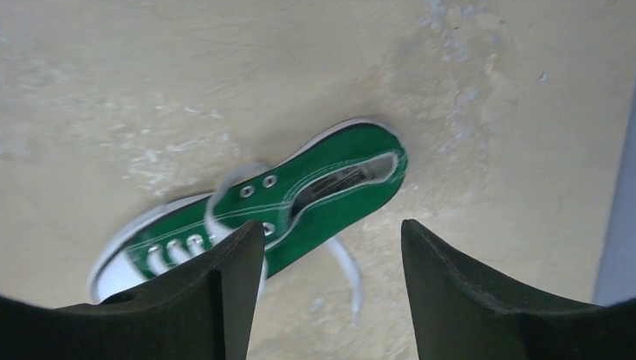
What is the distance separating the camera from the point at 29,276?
1.055ft

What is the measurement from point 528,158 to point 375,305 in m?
0.175

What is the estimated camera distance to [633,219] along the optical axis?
29.6 centimetres

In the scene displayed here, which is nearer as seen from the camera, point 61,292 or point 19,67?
point 19,67

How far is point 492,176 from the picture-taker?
0.290 m

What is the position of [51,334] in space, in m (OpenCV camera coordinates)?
(-0.031, 0.018, 0.044)

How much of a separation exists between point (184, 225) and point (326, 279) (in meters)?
0.127

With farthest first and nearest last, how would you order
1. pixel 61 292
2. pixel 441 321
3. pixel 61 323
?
1. pixel 61 292
2. pixel 441 321
3. pixel 61 323

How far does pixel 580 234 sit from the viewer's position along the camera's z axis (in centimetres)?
30.3

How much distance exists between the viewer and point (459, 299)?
78 mm

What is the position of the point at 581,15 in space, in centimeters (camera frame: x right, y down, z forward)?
(18.6, -11.6, 25.6)

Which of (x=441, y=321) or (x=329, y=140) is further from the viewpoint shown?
(x=329, y=140)

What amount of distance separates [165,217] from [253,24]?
0.487ft

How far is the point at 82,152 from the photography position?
0.950 feet

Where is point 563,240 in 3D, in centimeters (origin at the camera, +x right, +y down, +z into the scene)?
(20.8, 5.1, 30.5)

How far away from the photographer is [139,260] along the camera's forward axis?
0.870 ft

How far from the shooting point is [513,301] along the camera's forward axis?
6.7 cm

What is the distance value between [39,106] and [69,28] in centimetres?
6.2

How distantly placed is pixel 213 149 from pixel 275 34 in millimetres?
95

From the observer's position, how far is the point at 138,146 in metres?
0.288

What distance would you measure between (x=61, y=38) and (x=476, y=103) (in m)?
0.296

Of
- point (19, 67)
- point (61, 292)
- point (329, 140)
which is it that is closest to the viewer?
point (329, 140)

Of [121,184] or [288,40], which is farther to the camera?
[121,184]
